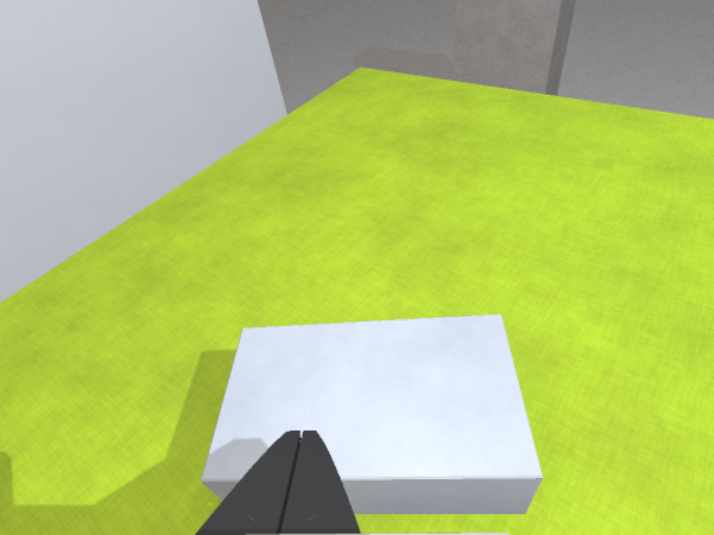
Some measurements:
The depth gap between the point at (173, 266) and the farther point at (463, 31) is 134.5 centimeters.
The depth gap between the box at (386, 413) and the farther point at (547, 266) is 10.9 centimeters.
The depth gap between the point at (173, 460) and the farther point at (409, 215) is 12.0 centimeters.
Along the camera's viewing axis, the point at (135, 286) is 33.8 centimeters out.
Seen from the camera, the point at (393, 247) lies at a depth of 32.9 centimeters.
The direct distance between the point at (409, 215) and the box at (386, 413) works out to 20.1 centimeters.
